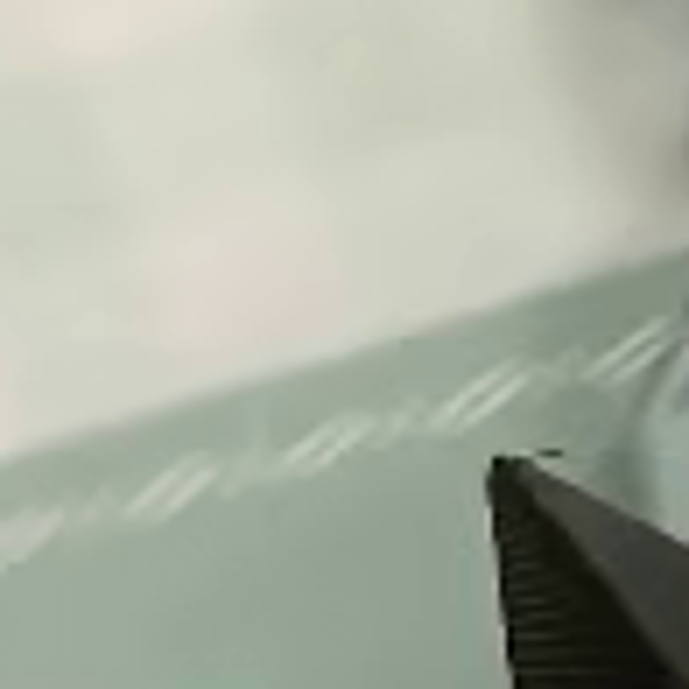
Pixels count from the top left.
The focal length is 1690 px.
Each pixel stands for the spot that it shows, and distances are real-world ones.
[INFO] line length the point at column 284, row 601 to the point at column 45, row 509: 0.05 m
[INFO] line length the point at column 312, row 523 to the point at column 474, row 390: 0.04 m
[INFO] line length the point at column 509, row 242 to the point at column 263, row 312: 0.05 m
[INFO] the point at column 474, row 390 camera range: 0.35 m
[INFO] depth of the point at column 284, row 601: 0.36 m
[INFO] the point at column 312, row 523 depth: 0.35 m
